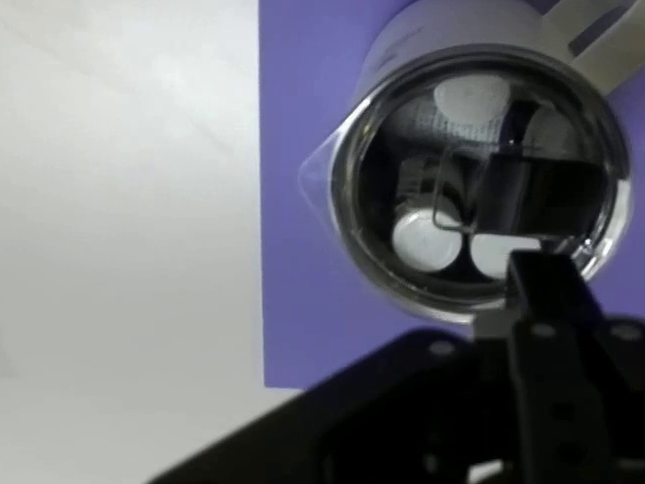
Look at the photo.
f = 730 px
Which has the lower depth value, the spot at (451, 70) or the spot at (598, 469)?
Answer:
the spot at (598, 469)
Which one is less deep in the scene, the spot at (77, 326) or the spot at (248, 154)?
Answer:
the spot at (248, 154)
Would the spot at (404, 35) be more than 10 cm from the camera in this shot? (Y/N)
Answer:
Y
Depth of the spot at (75, 236) from the viewer?
Answer:
34.5 cm
distance from the spot at (451, 70) to the spot at (404, 35)?
Answer:
4.0 cm
Find the real distance, not the image one, between the spot at (598, 469) and the spot at (75, 236).
Answer:
29.9 cm
